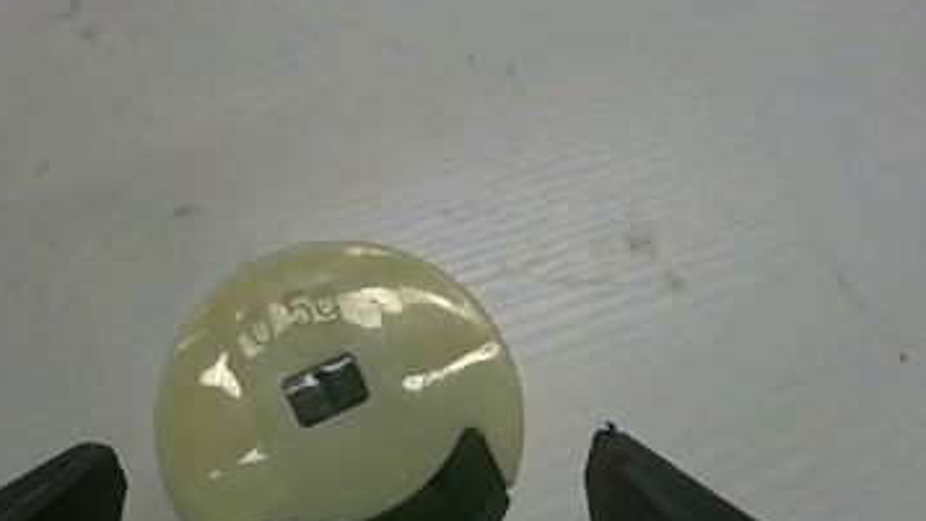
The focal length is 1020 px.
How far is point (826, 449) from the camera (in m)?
0.23
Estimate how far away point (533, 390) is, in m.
0.24
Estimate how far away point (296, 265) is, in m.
0.13
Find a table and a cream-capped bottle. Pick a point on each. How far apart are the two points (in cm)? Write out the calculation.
Table: pixel (719, 14), depth: about 25.1 cm
Cream-capped bottle: pixel (338, 416), depth: about 12.8 cm
Gap across the image: about 12.6 cm
Depth gap = 25.1 - 12.8 = 12.3 cm
Distance = sqrt(gap across the image^2 + depth gap^2) = sqrt(12.6^2 + 12.3^2) = 17.6 cm
